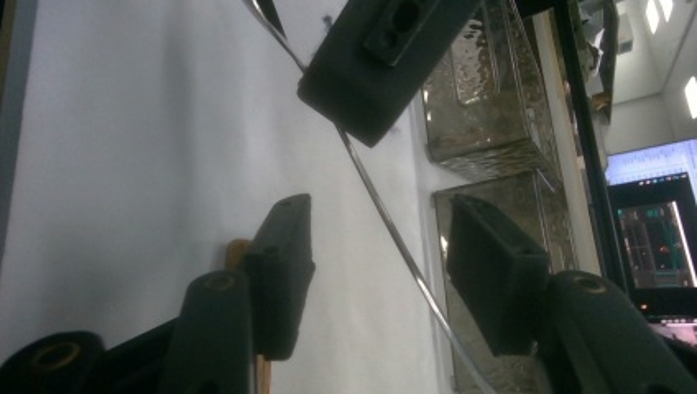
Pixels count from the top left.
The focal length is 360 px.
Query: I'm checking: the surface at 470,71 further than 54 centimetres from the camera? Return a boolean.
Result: false
